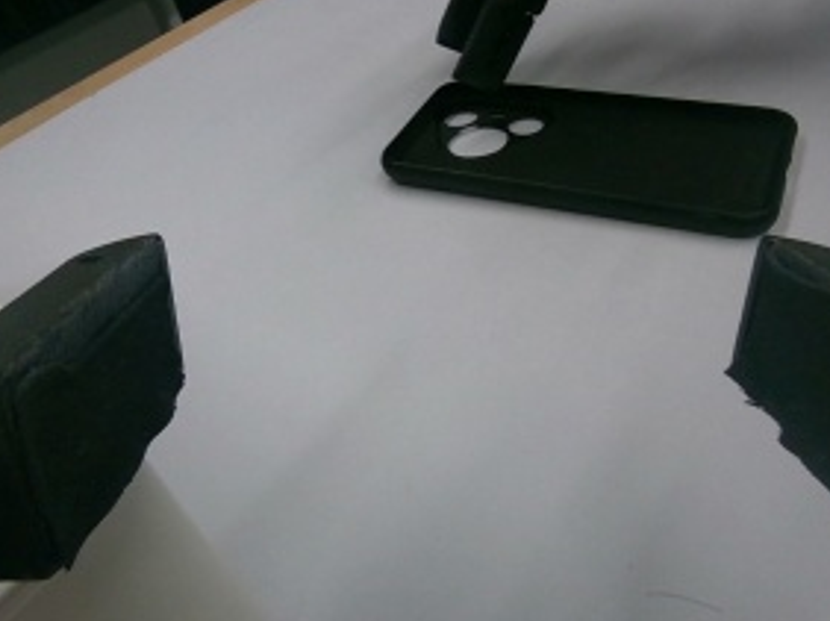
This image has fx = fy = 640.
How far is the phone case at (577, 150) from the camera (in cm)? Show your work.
Real size ≈ 17.1 cm
Endpoints: (405, 129), (784, 176)
Apparent size = √((784 - 405)² + (176 - 129)²) = 382 px
Depth = focal length × real size / apparent size = 640 × 17.1 / 382 = 28.6 cm
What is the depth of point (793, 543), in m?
0.15
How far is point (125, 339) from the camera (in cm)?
8.0
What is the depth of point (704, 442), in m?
0.18
